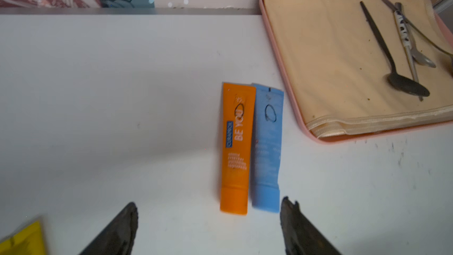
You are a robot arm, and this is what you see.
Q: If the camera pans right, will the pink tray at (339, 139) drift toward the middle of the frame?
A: yes
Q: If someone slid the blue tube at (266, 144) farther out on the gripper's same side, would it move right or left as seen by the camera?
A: right
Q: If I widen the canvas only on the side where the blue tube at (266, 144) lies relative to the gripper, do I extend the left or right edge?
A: right
